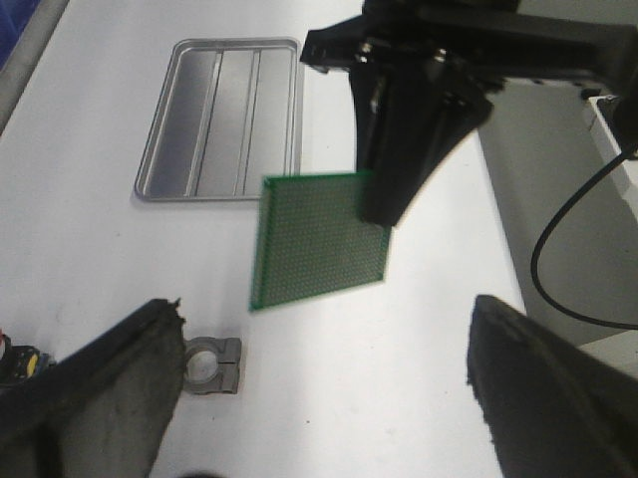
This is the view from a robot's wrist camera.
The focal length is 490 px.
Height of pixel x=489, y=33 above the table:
9.4 inches
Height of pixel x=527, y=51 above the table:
9.4 inches
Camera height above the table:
14.1 inches
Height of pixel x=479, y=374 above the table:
10.0 inches
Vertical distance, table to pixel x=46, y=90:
0.0 inches
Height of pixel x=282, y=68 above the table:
0.0 inches
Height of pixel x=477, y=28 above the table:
9.4 inches
